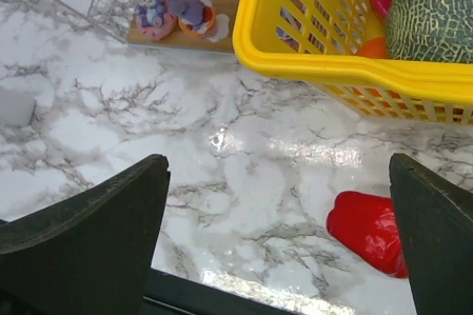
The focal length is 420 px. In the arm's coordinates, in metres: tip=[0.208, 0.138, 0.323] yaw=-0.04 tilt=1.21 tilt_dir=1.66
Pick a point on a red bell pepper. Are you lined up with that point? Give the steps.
Red bell pepper: at (361, 222)
Going straight down, the gripper lands at: (374, 212)
Error right in the image ≈ -0.013 m
Error up in the image ≈ -0.009 m
Image right, in the arm's axes = (cos(yaw), sin(yaw)) = (cos(-0.04), sin(-0.04)) = (0.999, -0.040)
Image up, in the arm's axes = (-sin(yaw), cos(yaw)) = (0.040, 0.999)
Move = error right · image right + error up · image up = -0.013 · (0.999, -0.040) + (-0.009) · (0.040, 0.999) = (-0.013, -0.008) m
Target = tip + move = (0.208, 0.138) + (-0.013, -0.008) = (0.195, 0.130) m
Distance to move = √((-0.013)² + (-0.008)²) = 0.015 m
Lined up (within 0.02 m)? 0.015 < 0.02, so yes
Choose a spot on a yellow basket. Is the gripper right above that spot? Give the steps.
Yellow basket: at (306, 17)
Going straight down, the gripper lands at: (374, 212)
Error right in the image ≈ -0.027 m
Error up in the image ≈ 0.141 m
Image right, in the arm's axes = (cos(yaw), sin(yaw)) = (cos(-0.04), sin(-0.04)) = (0.999, -0.040)
Image up, in the arm's axes = (-sin(yaw), cos(yaw)) = (0.040, 0.999)
Move = error right · image right + error up · image up = -0.027 · (0.999, -0.040) + 0.141 · (0.040, 0.999) = (-0.021, 0.142) m
Target = tip + move = (0.208, 0.138) + (-0.021, 0.142) = (0.187, 0.280) m
Distance to move = √((-0.021)² + 0.142²) = 0.144 m
Lined up (within 0.02 m)? 0.144 ≥ 0.02, so no
